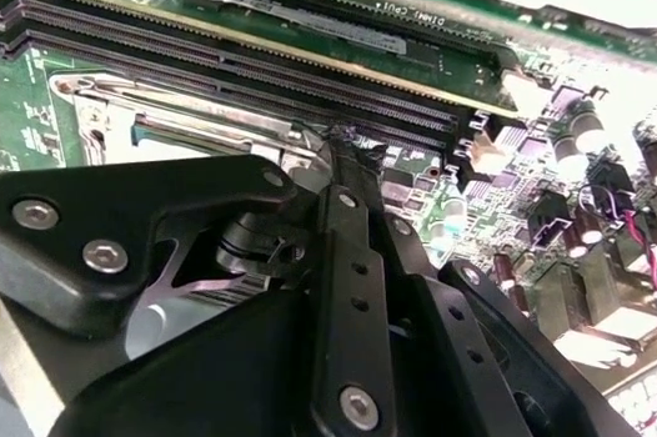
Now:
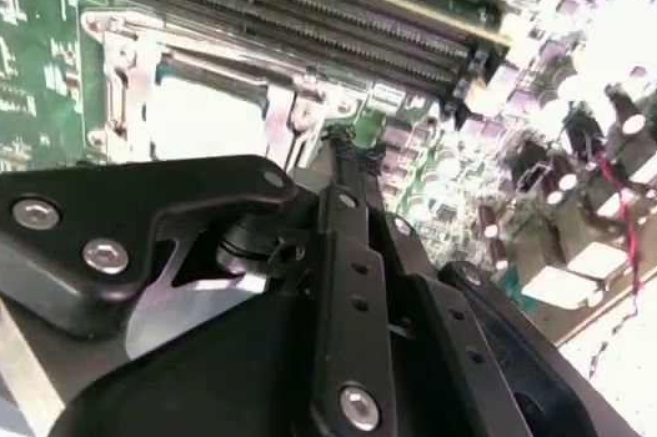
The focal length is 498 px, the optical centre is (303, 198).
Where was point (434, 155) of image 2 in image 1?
[440, 205]
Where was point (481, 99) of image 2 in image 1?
[485, 159]
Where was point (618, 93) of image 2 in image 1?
[649, 138]
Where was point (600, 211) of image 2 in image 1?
[630, 267]
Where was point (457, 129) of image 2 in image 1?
[462, 187]
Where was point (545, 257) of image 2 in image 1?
[568, 310]
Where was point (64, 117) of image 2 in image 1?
hidden
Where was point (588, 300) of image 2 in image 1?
[621, 360]
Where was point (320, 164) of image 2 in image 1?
hidden
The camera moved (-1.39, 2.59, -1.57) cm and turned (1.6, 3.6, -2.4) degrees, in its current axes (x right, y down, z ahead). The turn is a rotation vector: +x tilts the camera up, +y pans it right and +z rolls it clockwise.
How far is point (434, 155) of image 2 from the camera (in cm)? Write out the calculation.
Match in image 1: (440, 205)
Lens distortion: small
Corrected for the turn = (440, 205) rotated by (-1.6, -3.6, 2.4) degrees = (406, 224)
Disparity in y = 224 - 155 = 69 px
Pixels from centre = 224 - 198 = 26 px
Depth = (focal length × move down - pixels from centre × move ahead) / disparity = (498 × 2.59 - 26 × (-1.57)) / 69 = (1289.82 - (-40.82)) / 69 = 1330.64 / 69 = 19.3 cm
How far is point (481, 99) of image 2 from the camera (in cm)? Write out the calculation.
Match in image 1: (485, 159)
Lens distortion: small
Corrected for the turn = (485, 159) rotated by (-1.6, -3.6, 2.4) degrees = (451, 180)
Disparity in y = 180 - 99 = 81 px
Pixels from centre = 180 - 198 = -18 px
Depth = (focal length × move down - pixels from centre × move ahead) / disparity = (498 × 2.59 - (-18) × (-1.57)) / 81 = (1289.82 - 28.26) / 81 = 1261.56 / 81 = 15.6 cm
